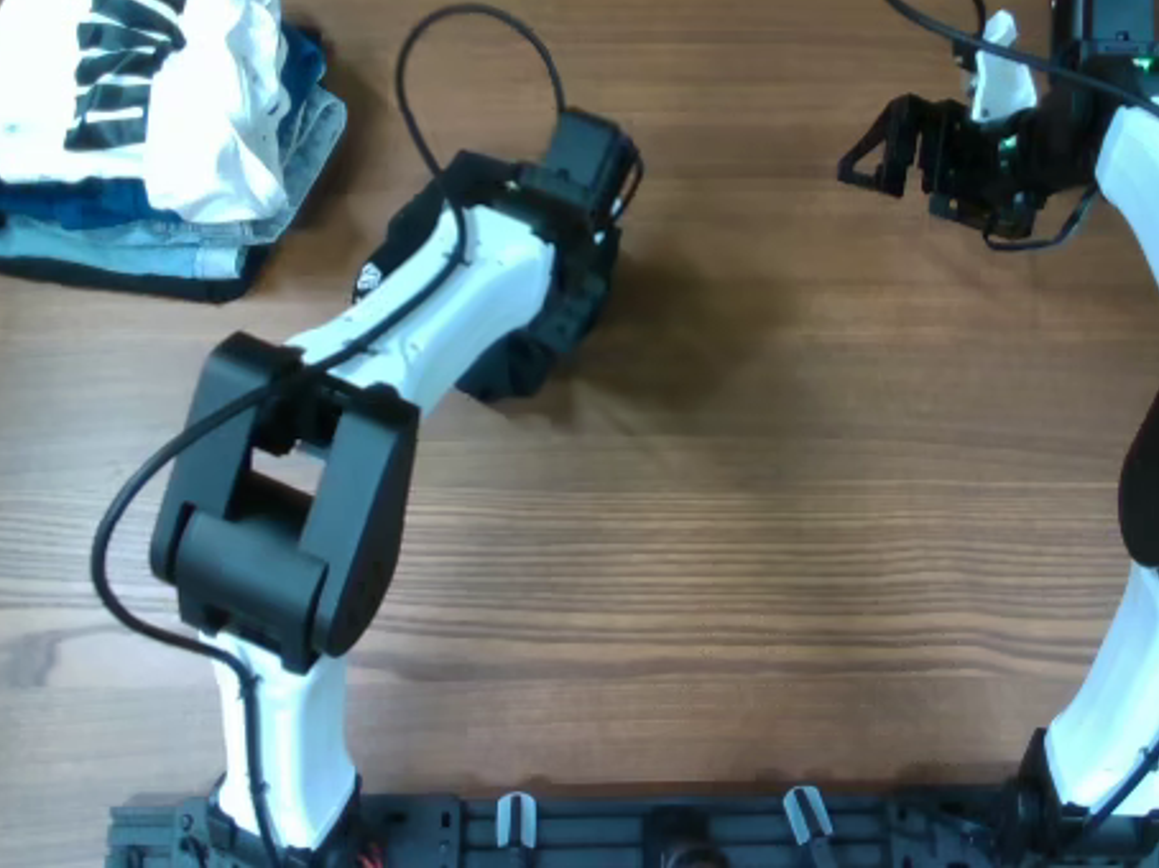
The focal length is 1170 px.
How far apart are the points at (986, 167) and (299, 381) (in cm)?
49.8
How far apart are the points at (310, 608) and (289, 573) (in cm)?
1.8
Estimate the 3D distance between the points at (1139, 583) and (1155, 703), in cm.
7.2
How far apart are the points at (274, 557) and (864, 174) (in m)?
0.523
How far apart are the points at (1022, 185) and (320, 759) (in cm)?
56.5
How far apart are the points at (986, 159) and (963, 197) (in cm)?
3.0
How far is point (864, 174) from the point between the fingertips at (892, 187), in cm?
6.7
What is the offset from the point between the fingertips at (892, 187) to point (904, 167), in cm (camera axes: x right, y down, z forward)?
-1.2, 0.3, -9.2
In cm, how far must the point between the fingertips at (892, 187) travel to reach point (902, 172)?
9.4
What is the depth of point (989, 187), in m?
0.795
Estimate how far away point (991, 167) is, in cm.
78.4
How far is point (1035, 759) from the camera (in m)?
0.720
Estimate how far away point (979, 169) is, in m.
0.793
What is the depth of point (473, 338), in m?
0.598
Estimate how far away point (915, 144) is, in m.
0.804
